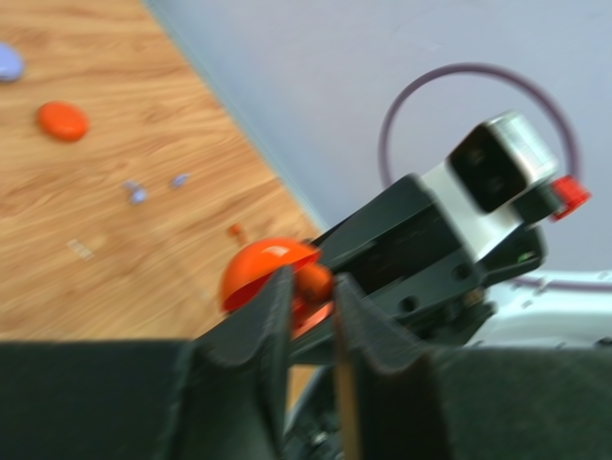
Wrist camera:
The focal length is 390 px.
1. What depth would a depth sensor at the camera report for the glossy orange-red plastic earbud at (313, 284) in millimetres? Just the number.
136
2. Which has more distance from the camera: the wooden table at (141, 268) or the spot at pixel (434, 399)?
wooden table at (141, 268)
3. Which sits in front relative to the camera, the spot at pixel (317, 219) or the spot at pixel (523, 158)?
spot at pixel (523, 158)
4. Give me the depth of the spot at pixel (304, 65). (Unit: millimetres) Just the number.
707
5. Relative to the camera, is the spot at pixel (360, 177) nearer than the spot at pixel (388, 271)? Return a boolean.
false
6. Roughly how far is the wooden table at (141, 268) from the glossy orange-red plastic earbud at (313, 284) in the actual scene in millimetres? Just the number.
351
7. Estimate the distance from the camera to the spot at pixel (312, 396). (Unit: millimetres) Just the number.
498
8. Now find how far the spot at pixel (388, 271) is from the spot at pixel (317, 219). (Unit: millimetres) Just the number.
525
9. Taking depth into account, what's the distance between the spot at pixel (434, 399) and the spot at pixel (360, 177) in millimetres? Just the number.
729
